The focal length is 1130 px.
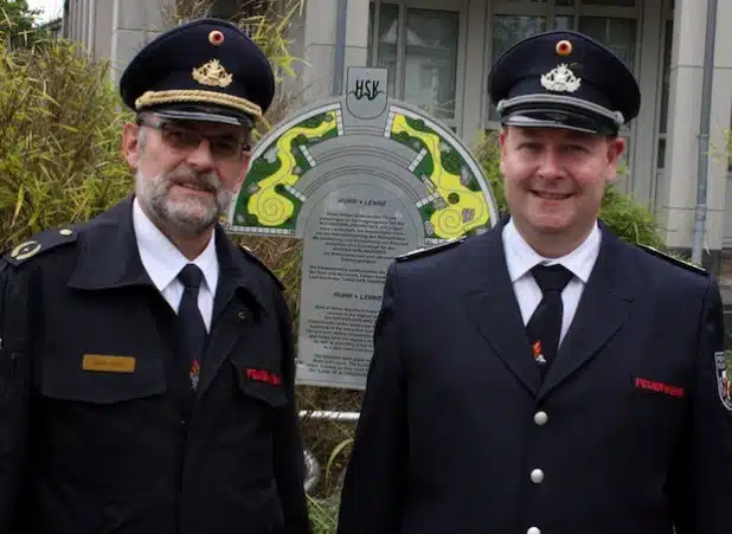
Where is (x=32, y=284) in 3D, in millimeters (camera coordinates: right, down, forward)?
(-773, 41, 2621)

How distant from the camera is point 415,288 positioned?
2.76 meters

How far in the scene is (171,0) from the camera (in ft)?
24.2

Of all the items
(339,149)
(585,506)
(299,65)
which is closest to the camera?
(585,506)

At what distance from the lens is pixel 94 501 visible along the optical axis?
259 centimetres

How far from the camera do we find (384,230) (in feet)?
14.5

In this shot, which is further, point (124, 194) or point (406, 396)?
point (124, 194)

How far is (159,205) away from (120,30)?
933cm

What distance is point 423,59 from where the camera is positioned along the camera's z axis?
15.5 m

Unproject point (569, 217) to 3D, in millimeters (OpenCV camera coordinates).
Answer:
(472, -116, 2625)

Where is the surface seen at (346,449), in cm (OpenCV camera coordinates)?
(-9, 82, 511)

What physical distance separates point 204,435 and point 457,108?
1296 cm

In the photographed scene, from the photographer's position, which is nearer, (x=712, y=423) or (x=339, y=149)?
(x=712, y=423)

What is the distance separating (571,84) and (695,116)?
11.3 metres

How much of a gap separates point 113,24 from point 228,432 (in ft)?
35.1

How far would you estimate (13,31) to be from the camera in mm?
6246

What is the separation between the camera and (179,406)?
2689mm

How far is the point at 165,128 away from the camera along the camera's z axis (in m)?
2.87

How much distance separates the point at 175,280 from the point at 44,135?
2.60m

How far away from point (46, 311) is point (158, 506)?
52 centimetres

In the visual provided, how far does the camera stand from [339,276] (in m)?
4.45

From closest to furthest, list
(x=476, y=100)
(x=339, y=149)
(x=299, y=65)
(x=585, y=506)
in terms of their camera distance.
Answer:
1. (x=585, y=506)
2. (x=339, y=149)
3. (x=299, y=65)
4. (x=476, y=100)

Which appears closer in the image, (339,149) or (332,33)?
(339,149)
